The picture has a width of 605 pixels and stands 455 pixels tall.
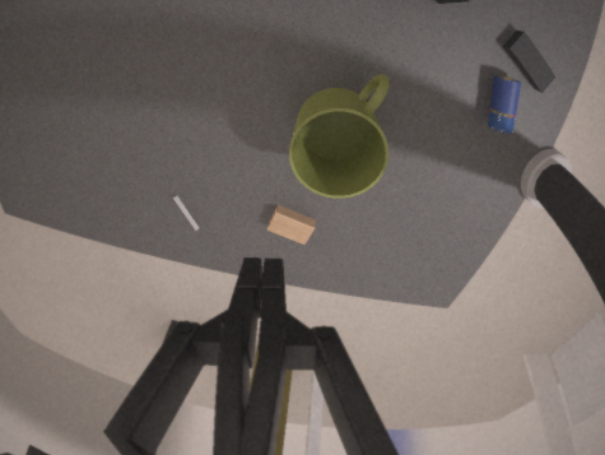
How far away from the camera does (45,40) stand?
24.9 cm

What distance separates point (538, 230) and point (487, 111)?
4.974 feet

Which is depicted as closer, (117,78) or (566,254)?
(117,78)

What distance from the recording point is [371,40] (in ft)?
0.867

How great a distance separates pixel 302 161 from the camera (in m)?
0.308

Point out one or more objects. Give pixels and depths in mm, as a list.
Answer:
- mug [340, 140]: 337 mm
- block [292, 224]: 403 mm
- battery [503, 103]: 259 mm

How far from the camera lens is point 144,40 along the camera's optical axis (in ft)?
0.880

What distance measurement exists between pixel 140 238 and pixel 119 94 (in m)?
0.254

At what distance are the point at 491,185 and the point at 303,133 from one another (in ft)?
0.869

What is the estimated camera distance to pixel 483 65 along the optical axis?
261 millimetres

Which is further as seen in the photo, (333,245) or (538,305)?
(538,305)

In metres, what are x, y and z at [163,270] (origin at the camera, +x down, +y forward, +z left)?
(0.275, 1.745, 0.877)

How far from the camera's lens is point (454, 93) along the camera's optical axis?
289 millimetres

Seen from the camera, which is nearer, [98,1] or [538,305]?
[98,1]

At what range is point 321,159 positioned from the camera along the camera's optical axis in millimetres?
347

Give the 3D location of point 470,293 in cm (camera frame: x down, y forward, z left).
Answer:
(42.0, 167.4, -107.2)

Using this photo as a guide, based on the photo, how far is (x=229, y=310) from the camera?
95 mm

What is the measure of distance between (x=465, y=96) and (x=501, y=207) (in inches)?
7.16
